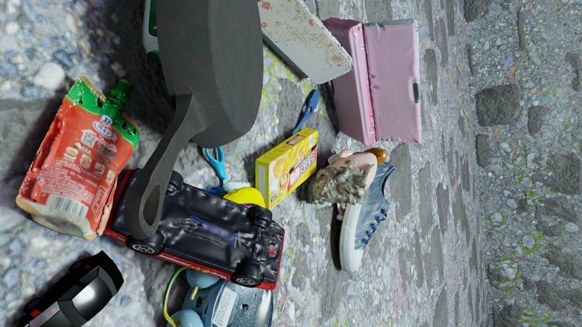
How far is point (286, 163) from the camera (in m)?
0.622
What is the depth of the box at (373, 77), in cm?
72.9
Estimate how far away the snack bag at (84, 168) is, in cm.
37.3
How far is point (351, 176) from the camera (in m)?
0.674
